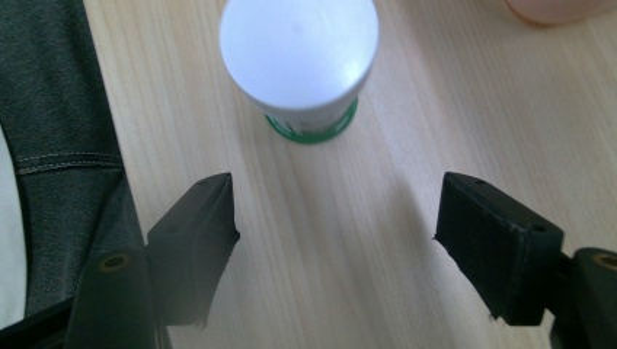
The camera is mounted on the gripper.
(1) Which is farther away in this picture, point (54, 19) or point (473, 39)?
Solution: It would be point (54, 19).
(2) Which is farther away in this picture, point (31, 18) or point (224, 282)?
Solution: It would be point (31, 18).
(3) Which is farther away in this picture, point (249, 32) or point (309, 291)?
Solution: It would be point (309, 291).
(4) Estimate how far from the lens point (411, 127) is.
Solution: I'd say 13 centimeters.
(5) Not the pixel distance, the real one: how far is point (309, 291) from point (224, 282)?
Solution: 4 centimeters
